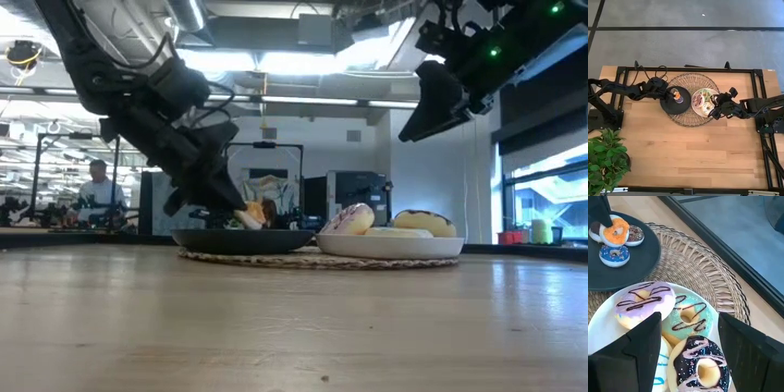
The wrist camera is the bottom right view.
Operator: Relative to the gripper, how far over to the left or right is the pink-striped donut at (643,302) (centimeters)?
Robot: left by 4.9 centimeters
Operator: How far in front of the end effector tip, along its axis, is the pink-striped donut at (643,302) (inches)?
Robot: roughly 4.0 inches
